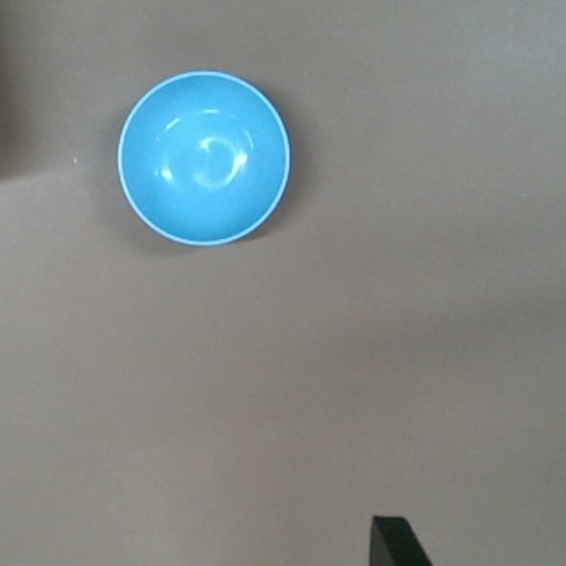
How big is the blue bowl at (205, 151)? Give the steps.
True size ≈ 13.8 cm
Edges: (203, 72), (203, 245)
Apparent size = 245 - 72 = 173 px
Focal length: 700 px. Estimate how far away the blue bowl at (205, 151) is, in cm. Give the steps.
Distance = focal length × true size / apparent size = 700 × 13.8 / 173 = 55.8 cm
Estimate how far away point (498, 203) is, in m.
0.594
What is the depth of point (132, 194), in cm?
56.4
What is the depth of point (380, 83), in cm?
58.3
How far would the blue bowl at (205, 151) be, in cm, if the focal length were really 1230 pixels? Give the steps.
Distance = focal length × true size / apparent size = 1230 × 13.8 / 173 = 98.1 cm
